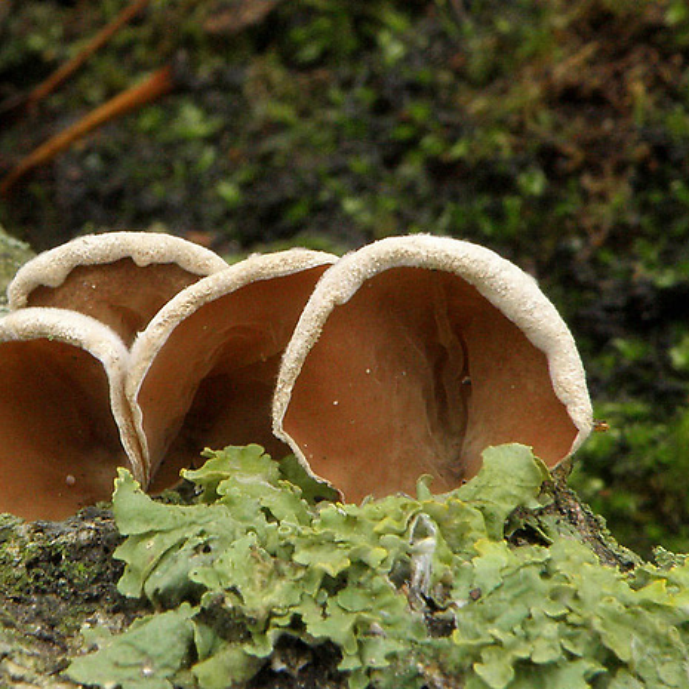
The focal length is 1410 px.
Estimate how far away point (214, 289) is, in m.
0.06
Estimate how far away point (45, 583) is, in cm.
6.0
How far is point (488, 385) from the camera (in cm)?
6.3
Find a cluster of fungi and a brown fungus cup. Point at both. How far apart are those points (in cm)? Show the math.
Cluster of fungi: pixel (252, 369), depth ~ 6.6 cm
Brown fungus cup: pixel (427, 368), depth ~ 6.4 cm
Offset across the image ~ 0.8 cm
Depth offset = 6.6 - 6.4 = 0.2 cm
Total distance = sqrt(offset across the image**2 + depth offset**2) = sqrt(0.8**2 + 0.2**2) = 0.8 cm
